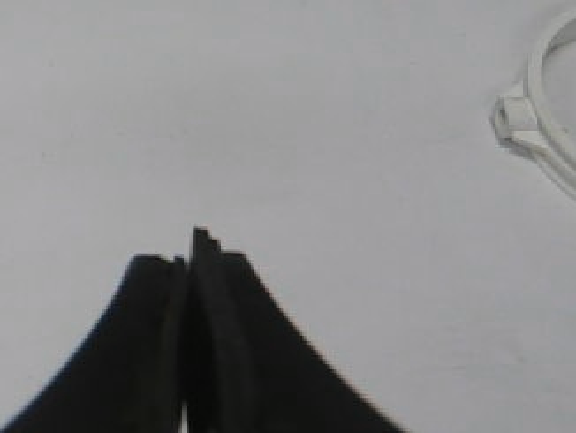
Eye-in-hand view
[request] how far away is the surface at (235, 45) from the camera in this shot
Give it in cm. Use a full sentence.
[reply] Seen from the camera, the surface at (235, 45) lies at a depth of 40.9 centimetres.
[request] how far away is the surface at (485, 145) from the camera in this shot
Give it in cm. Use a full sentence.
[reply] Seen from the camera, the surface at (485, 145) lies at a depth of 39.7 centimetres.
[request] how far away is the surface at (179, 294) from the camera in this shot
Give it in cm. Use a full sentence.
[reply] Seen from the camera, the surface at (179, 294) lies at a depth of 11.2 centimetres.
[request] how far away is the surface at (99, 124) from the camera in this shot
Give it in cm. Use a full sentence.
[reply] Seen from the camera, the surface at (99, 124) lies at a depth of 37.6 centimetres.
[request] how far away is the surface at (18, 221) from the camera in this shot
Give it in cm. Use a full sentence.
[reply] Seen from the camera, the surface at (18, 221) lies at a depth of 34.7 centimetres.
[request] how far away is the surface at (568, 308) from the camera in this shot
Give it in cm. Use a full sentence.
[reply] Seen from the camera, the surface at (568, 308) lies at a depth of 36.2 centimetres.
